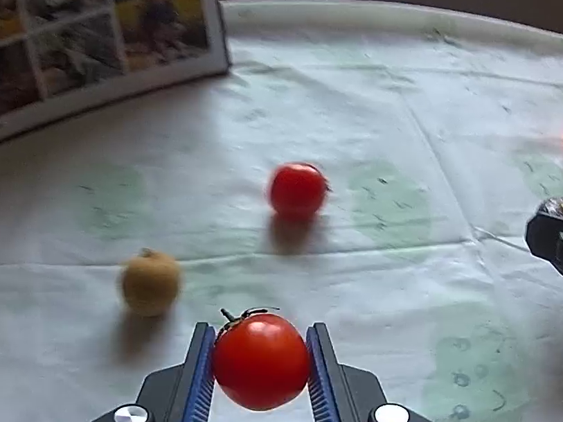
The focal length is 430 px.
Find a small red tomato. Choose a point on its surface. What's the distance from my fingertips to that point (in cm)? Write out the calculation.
Where the fingertips would meet: pixel (256, 341), depth: about 13.1 cm
Small red tomato: pixel (260, 356), depth: about 10.3 cm
Forward = object depth - fingertip depth = 10.3 - 13.1 = -2.8 cm
Right of the fingertips: about 0.1 cm
Down from the fingertips: about -0.3 cm
Total distance = sqrt(forward^2 + right^2 + down^2) = sqrt((-2.8)^2 + 0.1^2 + (-0.3)^2) = 2.8 cm
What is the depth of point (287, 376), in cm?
10.3
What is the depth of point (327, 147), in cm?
25.3
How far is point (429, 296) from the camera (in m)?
0.179
